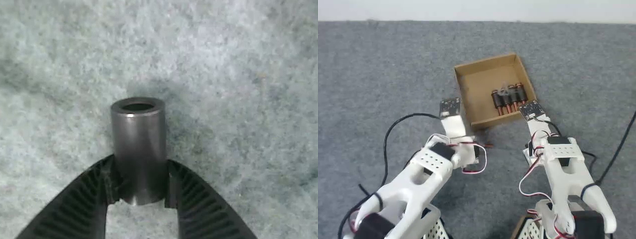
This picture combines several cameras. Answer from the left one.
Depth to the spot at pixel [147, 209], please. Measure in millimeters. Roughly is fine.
~128 mm.
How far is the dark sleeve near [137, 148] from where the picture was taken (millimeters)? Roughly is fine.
~104 mm.
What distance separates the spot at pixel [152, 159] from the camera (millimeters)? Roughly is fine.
~107 mm.
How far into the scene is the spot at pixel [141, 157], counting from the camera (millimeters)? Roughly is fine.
~106 mm.
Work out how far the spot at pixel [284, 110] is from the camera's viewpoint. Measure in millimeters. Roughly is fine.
~121 mm.
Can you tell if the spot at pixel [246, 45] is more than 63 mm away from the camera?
Yes.
